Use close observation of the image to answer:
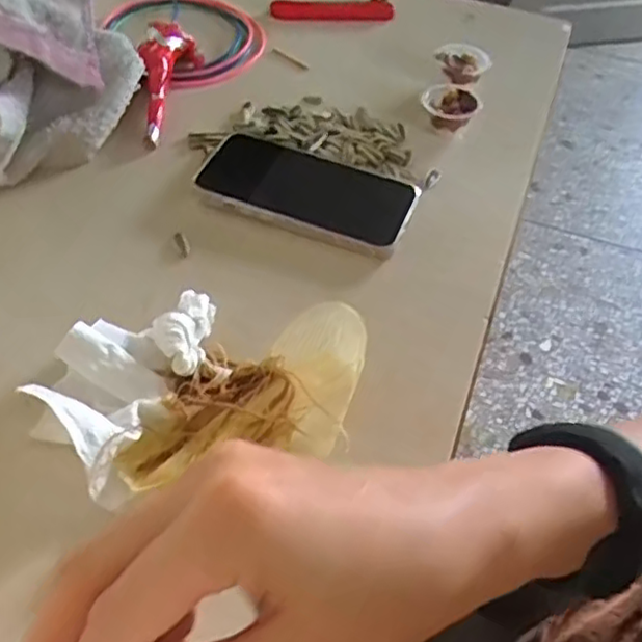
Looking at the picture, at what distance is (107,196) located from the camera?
46.4 centimetres

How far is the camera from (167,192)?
1.517 ft

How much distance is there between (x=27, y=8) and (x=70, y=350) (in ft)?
0.832

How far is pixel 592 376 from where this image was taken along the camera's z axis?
4.068 ft

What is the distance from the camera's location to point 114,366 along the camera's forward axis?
356 millimetres

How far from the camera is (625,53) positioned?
196.0 cm

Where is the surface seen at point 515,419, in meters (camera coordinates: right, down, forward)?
(0.331, 0.167, 1.165)

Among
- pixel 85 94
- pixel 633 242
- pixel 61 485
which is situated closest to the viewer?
pixel 61 485

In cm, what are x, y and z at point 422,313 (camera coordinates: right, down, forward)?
(6.2, -0.5, 42.2)

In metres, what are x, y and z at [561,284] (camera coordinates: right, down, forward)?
(0.483, -0.074, 1.375)

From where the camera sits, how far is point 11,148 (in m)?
0.439

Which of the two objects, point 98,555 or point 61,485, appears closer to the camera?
point 98,555

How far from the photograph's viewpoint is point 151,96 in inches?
20.06

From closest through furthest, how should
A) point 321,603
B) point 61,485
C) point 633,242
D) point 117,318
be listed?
point 321,603
point 61,485
point 117,318
point 633,242

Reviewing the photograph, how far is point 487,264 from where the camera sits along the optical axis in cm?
44.7

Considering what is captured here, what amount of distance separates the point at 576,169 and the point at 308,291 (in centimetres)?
130.6

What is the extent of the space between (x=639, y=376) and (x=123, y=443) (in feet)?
3.738

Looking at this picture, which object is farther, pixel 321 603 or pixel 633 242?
pixel 633 242

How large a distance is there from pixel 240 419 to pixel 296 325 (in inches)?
2.67

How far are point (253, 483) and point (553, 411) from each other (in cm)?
110.3

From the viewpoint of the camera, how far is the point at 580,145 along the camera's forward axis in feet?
5.292

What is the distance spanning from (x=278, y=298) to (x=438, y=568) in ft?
0.829

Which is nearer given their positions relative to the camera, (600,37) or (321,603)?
(321,603)
